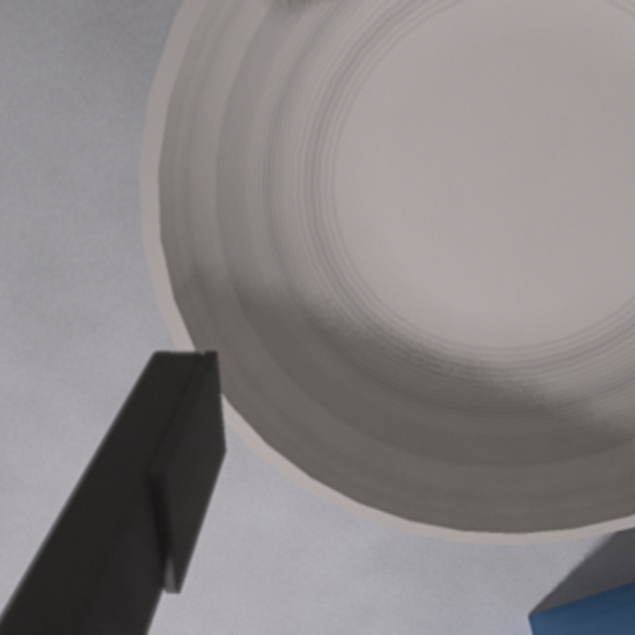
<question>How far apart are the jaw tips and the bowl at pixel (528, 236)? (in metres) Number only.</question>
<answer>0.066</answer>
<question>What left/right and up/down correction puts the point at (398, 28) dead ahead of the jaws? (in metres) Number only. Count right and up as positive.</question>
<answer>[-0.009, 0.041]</answer>
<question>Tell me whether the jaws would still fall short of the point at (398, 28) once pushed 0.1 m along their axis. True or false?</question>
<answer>false</answer>
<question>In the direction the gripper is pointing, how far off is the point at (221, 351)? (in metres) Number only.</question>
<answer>0.038</answer>
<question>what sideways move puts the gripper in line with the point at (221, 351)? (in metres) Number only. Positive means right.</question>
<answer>-0.041</answer>
